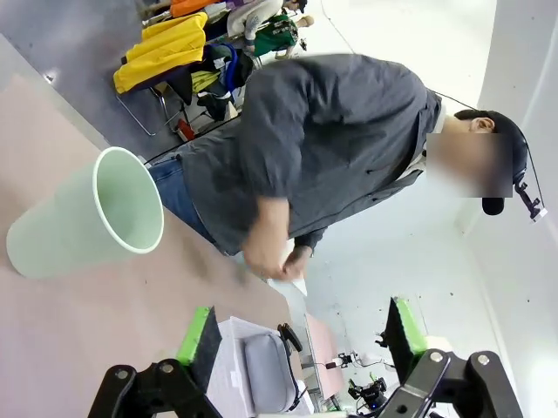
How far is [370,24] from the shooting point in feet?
10.08

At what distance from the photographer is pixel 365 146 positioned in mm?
648

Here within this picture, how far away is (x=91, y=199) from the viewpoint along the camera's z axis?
0.18 metres

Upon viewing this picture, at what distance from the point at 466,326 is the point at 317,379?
2.02 m

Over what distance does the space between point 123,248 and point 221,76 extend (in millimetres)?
2404

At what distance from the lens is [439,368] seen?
84mm

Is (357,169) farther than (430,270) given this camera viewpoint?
No

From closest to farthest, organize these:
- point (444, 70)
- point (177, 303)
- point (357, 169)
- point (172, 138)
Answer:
point (177, 303), point (357, 169), point (172, 138), point (444, 70)

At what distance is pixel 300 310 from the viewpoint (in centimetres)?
211.4

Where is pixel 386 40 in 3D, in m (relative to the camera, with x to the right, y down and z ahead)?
(1.192, -2.167, 3.148)

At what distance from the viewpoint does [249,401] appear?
561 millimetres

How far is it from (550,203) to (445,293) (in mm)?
1798

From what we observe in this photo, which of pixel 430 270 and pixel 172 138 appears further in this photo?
pixel 430 270

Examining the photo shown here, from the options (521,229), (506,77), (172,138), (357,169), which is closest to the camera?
(357,169)

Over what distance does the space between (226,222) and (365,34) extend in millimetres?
3473

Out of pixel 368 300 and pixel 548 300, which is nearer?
pixel 548 300

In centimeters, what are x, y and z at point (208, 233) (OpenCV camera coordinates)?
(-19.3, 2.4, 77.6)

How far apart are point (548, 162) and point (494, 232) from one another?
1172 millimetres

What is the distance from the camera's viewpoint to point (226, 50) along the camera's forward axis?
7.098 ft

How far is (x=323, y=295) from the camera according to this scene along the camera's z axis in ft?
11.80

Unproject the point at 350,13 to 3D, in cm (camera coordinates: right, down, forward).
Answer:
(75.8, -247.7, 307.5)

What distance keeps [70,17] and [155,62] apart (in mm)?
722

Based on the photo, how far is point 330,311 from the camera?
11.440 feet
